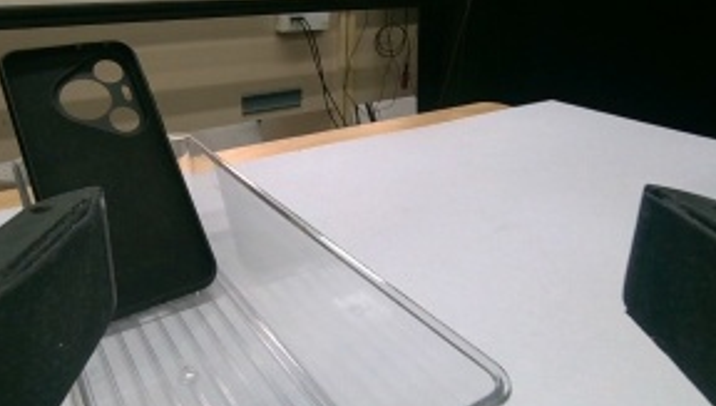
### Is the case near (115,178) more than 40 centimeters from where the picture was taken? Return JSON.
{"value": false}

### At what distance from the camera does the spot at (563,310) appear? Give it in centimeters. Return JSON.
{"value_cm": 30.4}

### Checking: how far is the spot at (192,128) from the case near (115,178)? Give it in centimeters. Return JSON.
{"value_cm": 130.4}

